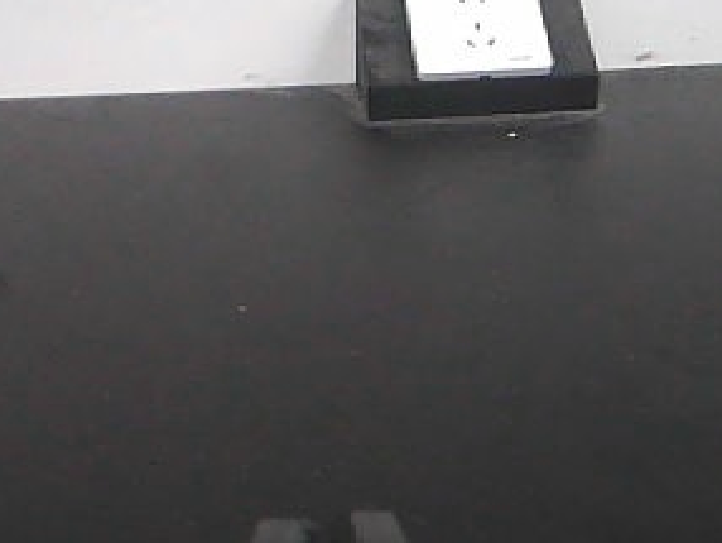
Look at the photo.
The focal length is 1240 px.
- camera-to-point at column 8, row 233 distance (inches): 24.1
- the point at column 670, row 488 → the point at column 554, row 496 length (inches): 1.5
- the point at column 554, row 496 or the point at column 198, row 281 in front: point at column 554, row 496
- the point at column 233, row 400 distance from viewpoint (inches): 18.0
